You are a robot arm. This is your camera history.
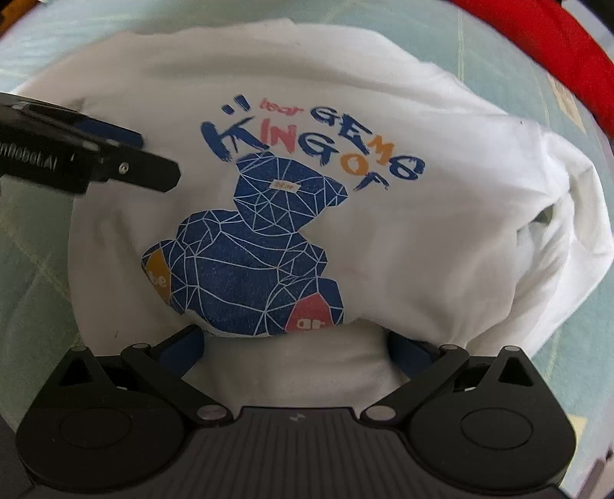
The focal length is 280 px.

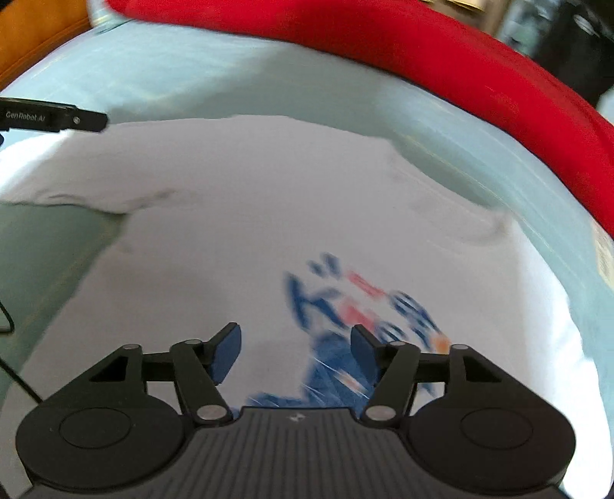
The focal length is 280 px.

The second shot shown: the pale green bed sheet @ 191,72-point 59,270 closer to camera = point 59,270
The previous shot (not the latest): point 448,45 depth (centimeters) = 25.1
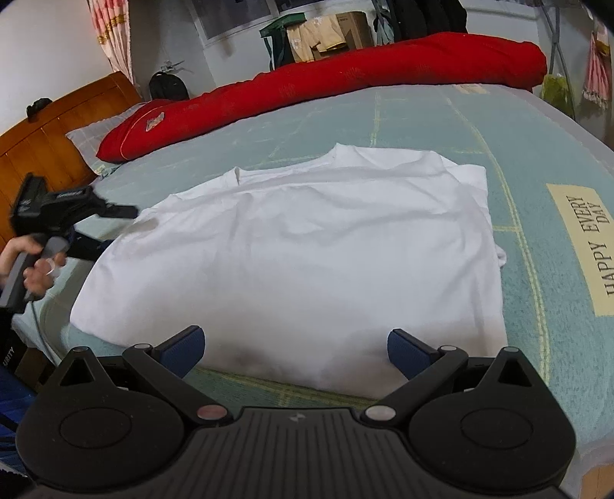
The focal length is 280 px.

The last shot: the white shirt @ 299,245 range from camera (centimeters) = 22.0
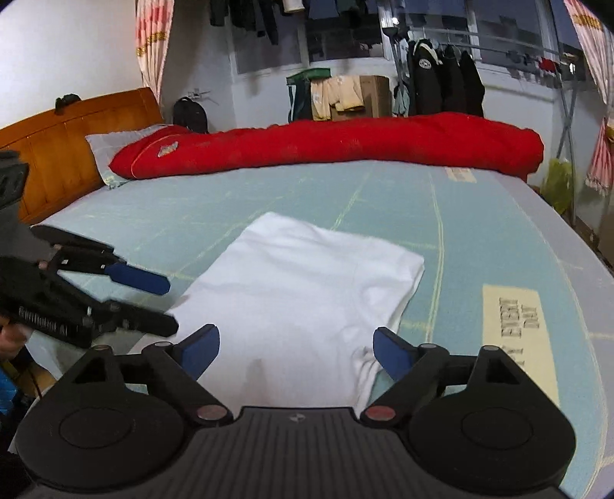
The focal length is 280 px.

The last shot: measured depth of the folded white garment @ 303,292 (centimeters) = 27.6
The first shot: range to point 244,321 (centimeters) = 13.7
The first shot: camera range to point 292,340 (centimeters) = 14.0
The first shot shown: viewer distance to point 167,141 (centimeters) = 16.8
